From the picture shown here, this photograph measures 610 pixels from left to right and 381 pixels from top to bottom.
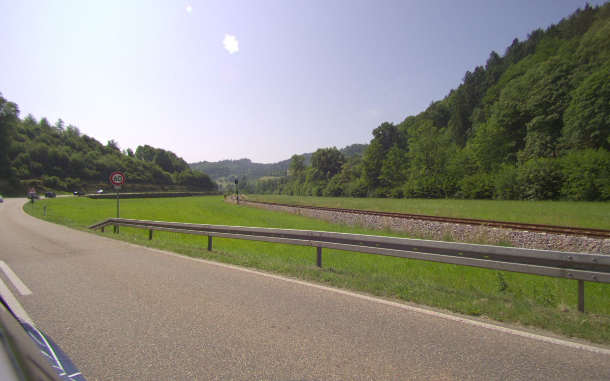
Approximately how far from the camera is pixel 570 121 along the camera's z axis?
65.3 meters

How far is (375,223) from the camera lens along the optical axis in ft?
65.8

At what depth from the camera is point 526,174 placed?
44.3 m

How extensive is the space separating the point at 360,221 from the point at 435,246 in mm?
8074

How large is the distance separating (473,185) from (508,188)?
6196 mm

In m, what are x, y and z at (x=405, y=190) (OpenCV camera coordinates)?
(22.13, 0.13, 66.46)

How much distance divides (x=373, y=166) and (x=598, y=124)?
141 ft

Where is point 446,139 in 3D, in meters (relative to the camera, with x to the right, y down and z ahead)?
(29.77, -9.82, 64.59)

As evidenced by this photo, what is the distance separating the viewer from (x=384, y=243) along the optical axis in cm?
1342

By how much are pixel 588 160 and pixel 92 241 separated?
165 feet

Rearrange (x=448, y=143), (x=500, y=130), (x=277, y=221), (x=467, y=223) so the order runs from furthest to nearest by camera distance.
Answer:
(x=448, y=143) > (x=500, y=130) > (x=277, y=221) > (x=467, y=223)

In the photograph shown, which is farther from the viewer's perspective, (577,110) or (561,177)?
(577,110)

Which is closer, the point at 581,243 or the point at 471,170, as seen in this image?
the point at 581,243

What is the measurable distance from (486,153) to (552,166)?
11.1 meters

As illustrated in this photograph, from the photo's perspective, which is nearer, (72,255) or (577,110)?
(72,255)

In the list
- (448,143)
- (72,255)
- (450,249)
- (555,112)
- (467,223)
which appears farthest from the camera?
(555,112)

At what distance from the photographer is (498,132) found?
177 ft

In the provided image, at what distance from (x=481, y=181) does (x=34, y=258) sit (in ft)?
190

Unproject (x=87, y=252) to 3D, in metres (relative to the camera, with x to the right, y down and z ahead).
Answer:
(-5.98, 1.73, 8.90)

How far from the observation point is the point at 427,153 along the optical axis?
201 feet

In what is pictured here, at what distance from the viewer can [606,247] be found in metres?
9.27

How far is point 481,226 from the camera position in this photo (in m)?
14.6

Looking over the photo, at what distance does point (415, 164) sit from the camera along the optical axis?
262ft
